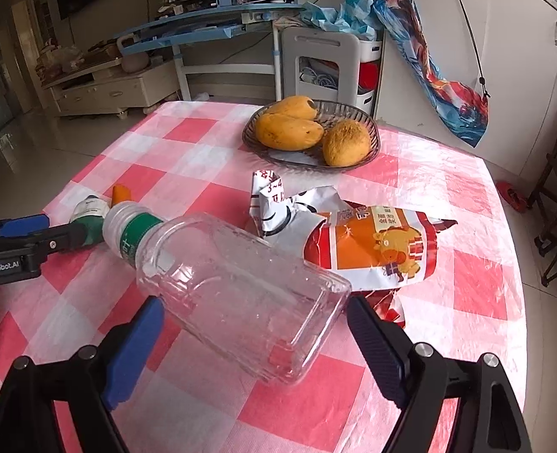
Given the surface at (369, 401) and the surface at (233, 86), the farther one from the lens is the surface at (233, 86).
Weighing the surface at (387, 328) against the surface at (52, 300) for camera distance, the nearer is the surface at (387, 328).
The direct distance between the surface at (52, 300) and the surface at (413, 38) works out to 109.2 cm.
The photo places the surface at (378, 331) at a depth of 8.4 cm.
The depth at the surface at (89, 248) is 18.2 cm.
Measured point to point, the surface at (369, 401) and the surface at (89, 248) are 23.7 cm apart.
The 3D distance between the surface at (233, 86) and the surface at (387, 328) comes to 153.5 cm.
